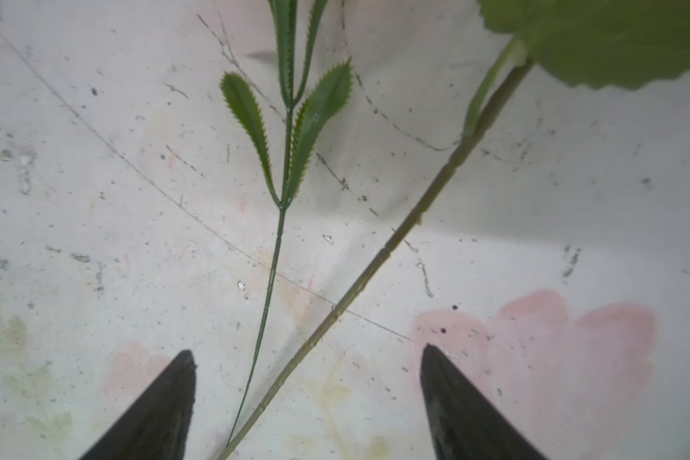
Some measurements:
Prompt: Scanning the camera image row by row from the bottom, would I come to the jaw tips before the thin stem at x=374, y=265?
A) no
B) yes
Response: B

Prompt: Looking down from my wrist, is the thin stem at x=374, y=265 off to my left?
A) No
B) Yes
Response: A

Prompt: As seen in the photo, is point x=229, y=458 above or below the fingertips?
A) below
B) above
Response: A

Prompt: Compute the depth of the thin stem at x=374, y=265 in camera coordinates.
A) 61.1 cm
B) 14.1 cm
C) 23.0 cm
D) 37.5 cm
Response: B

